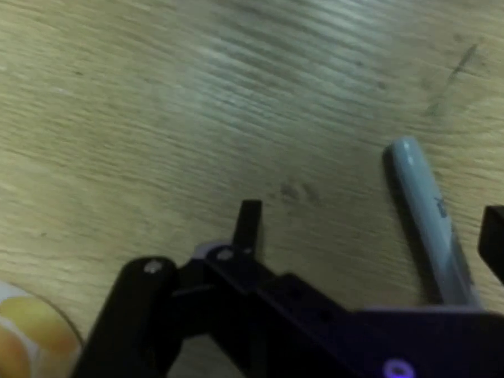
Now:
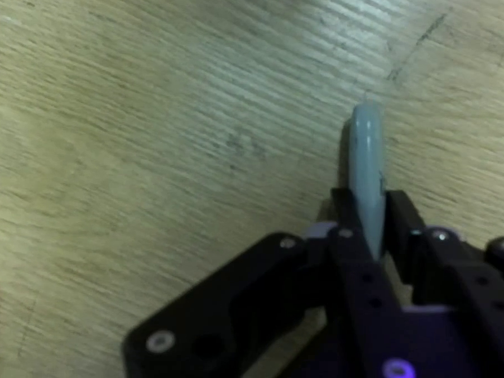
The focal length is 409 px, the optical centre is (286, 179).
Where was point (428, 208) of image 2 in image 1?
[473, 235]
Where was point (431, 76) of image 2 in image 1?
[467, 108]
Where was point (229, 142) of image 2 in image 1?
[283, 190]
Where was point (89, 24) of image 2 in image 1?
[139, 88]
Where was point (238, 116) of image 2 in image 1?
[289, 164]
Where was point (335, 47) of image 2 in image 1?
[374, 88]
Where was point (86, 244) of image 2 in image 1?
hidden
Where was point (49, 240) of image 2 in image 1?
hidden
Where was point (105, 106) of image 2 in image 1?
[164, 167]
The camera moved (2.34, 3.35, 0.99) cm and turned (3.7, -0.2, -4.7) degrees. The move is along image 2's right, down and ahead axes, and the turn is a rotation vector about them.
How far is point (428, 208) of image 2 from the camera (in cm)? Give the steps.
Same point in image 1: (473, 235)
Lens distortion: small
Without the rotation = (473, 235) rotated by (-3.7, 0.2, 4.7) degrees = (471, 278)
Parallax in y = 278 - 208 = 70 px
Pixels from centre = 278 - 179 = 99 px
Depth = (focal length * move down - pixels from centre * move ahead) / parallax = (409 * 3.35 - 99 * 0.99) / 70 = (1370.15 - 98.01) / 70 = 1272.14 / 70 = 18.2 cm
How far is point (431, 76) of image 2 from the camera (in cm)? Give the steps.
Same point in image 1: (467, 108)
Lens distortion: small
Without the rotation = (467, 108) rotated by (-3.7, 0.2, 4.7) degrees = (471, 150)
Parallax in y = 150 - 76 = 74 px
Pixels from centre = 150 - 179 = -29 px
Depth = (focal length * move down - pixels from centre * move ahead) / parallax = (409 * 3.35 - (-29) * 0.99) / 74 = (1370.15 - (-28.71)) / 74 = 1398.86 / 74 = 18.9 cm
